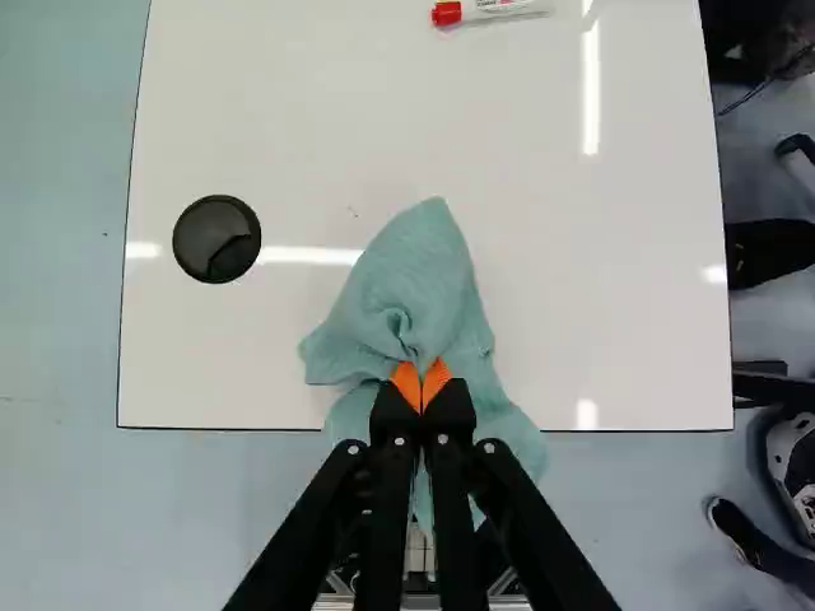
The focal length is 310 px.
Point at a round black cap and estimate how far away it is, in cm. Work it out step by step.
Position in the image: (217, 238)
Endpoints: (172, 239), (260, 239)
Size in pixels = 260 − 172 = 88 px
Real size ≈ 9.0 cm
Distance from the camera = focal length × real size ÷ size in pixels = 310 × 9.0 ÷ 88 = 31.7 cm
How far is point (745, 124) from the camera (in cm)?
111.9
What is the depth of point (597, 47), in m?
0.308
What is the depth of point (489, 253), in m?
0.302
